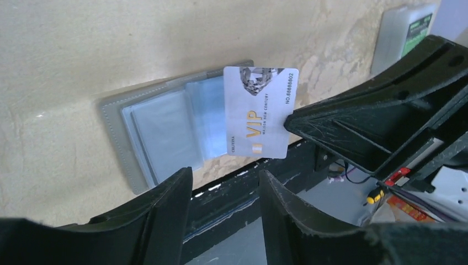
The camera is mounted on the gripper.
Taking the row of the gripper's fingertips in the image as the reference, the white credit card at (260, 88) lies above it.
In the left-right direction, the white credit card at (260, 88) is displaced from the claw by 2.6 centimeters to the right.
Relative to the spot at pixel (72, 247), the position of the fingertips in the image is higher.
